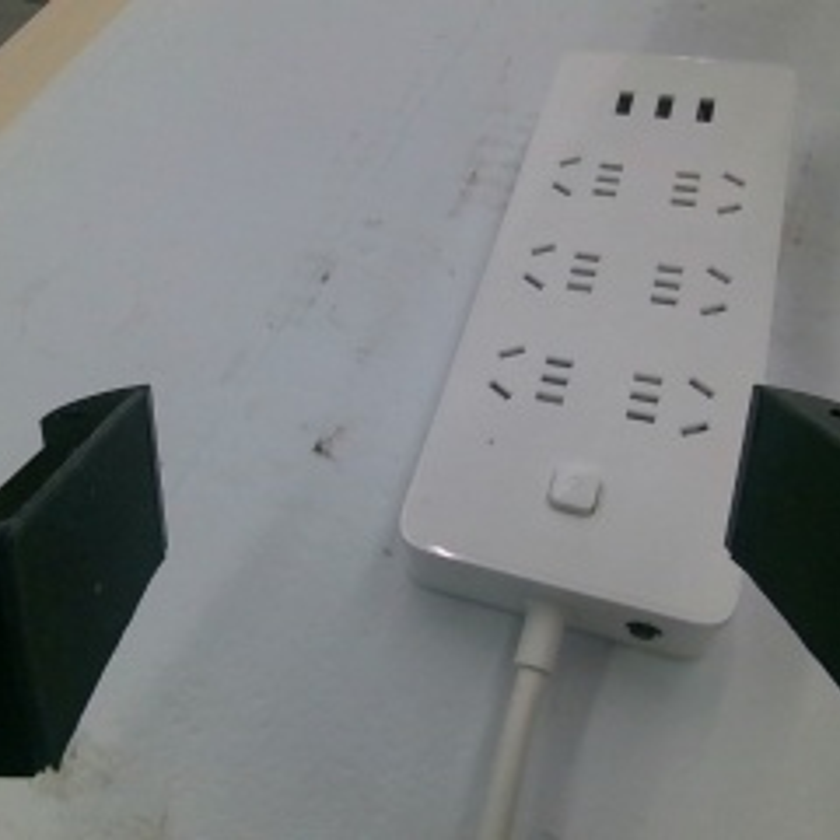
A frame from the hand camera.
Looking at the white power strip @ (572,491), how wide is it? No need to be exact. 86 mm.
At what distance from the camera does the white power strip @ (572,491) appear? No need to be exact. 198 mm.
